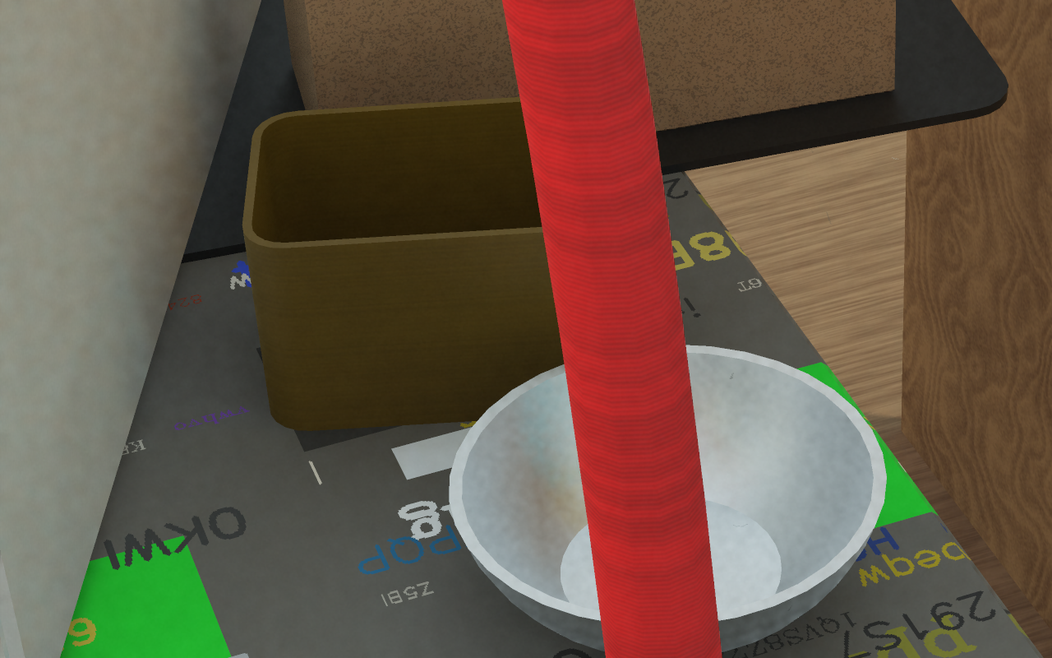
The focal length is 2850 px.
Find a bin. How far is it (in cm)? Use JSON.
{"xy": [400, 293], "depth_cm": 70.5}
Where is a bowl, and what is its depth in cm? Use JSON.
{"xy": [759, 488], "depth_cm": 68.8}
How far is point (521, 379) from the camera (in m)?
0.72
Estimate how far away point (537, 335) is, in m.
0.71
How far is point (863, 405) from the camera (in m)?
1.68
